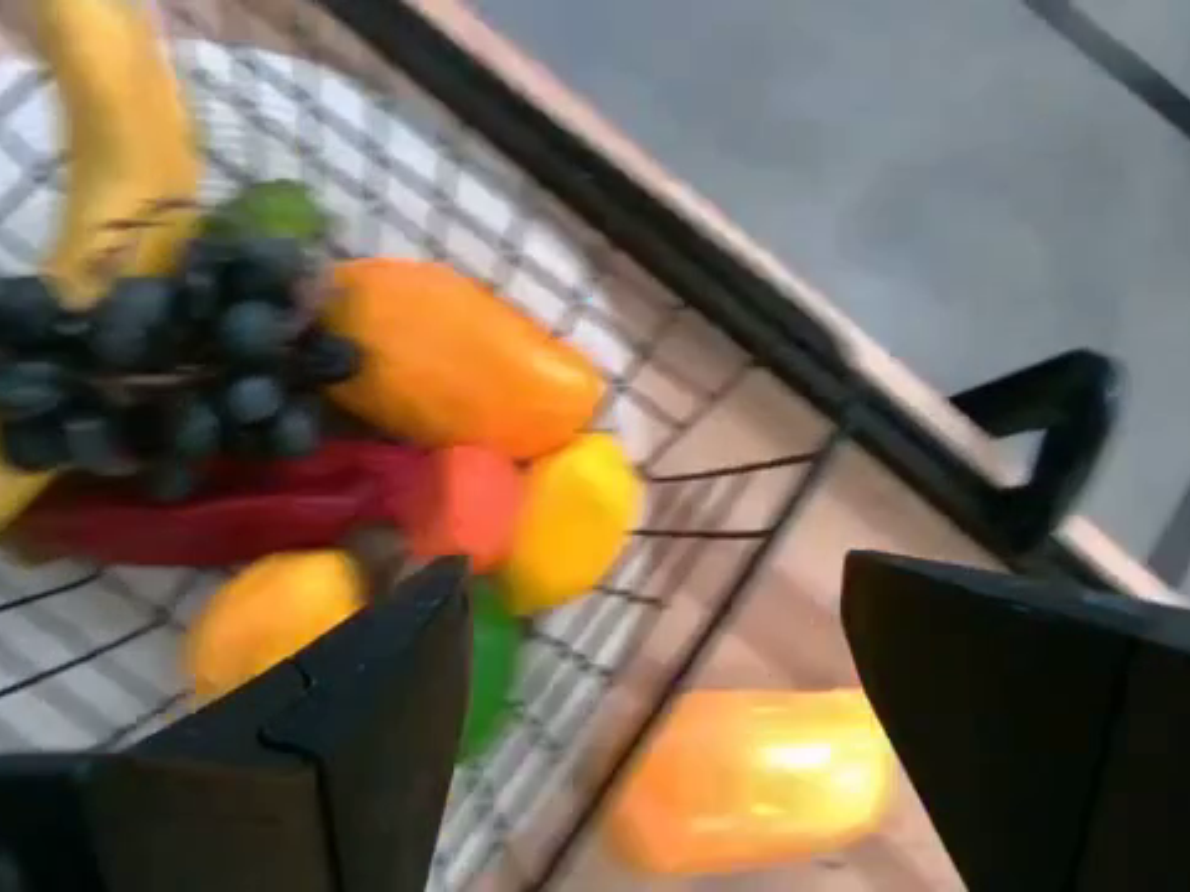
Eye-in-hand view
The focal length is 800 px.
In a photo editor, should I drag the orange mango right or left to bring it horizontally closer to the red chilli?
left
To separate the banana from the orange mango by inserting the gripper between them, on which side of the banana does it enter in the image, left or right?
right
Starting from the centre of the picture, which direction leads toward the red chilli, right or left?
left
